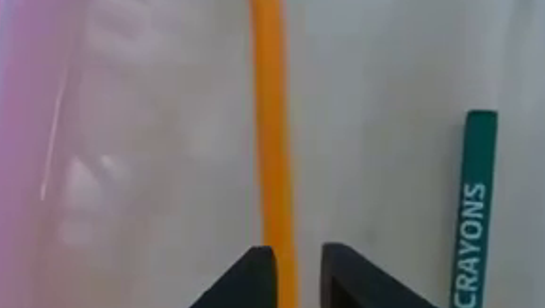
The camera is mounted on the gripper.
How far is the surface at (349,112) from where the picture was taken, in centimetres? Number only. 15.7
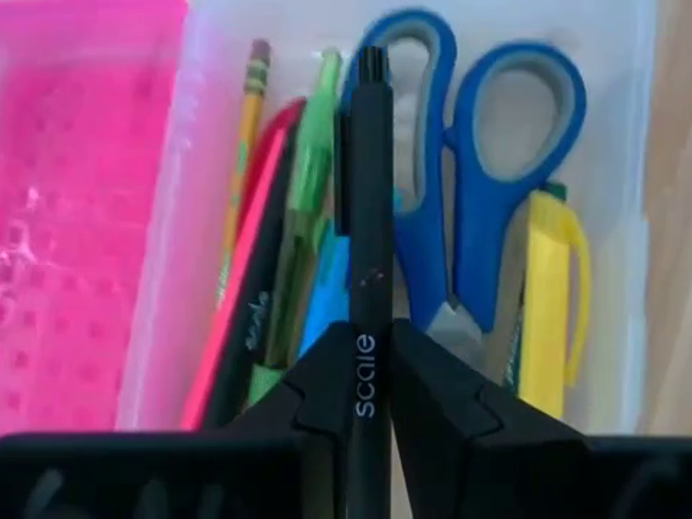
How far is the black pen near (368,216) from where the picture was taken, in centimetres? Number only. 10.1
